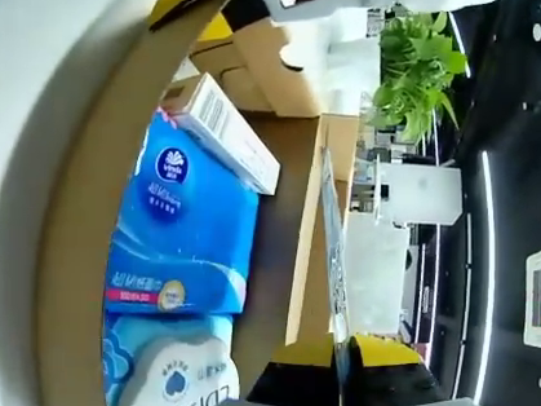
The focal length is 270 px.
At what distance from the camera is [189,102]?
0.13m

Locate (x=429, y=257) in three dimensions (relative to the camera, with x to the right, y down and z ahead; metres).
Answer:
(3.094, 1.095, 4.619)

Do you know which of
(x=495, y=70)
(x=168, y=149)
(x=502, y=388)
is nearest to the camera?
(x=168, y=149)

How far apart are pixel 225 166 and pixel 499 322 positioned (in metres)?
3.68

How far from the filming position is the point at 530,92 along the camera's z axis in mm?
1863

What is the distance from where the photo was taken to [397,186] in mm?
4802

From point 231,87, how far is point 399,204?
5134mm

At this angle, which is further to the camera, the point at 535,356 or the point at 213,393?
the point at 535,356

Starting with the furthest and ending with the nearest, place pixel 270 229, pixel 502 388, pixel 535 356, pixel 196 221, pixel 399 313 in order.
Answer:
pixel 502 388 > pixel 535 356 > pixel 399 313 > pixel 270 229 > pixel 196 221

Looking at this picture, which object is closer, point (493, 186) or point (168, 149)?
point (168, 149)

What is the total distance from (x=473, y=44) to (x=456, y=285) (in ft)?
14.53

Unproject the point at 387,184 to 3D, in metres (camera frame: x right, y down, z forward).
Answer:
(2.243, -0.376, 4.870)

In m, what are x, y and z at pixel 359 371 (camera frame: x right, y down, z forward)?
(0.026, 0.055, 0.073)

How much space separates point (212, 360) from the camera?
0.15m

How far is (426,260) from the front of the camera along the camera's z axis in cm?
464.7

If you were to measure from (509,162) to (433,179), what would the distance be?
2.09 m

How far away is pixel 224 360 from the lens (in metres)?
0.16

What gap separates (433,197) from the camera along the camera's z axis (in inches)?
176.28

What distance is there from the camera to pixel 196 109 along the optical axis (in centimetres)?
13.2

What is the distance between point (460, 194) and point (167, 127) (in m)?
5.50

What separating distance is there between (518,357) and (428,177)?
12.293 feet

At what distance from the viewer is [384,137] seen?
16.968 ft

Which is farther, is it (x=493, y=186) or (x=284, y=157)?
(x=493, y=186)
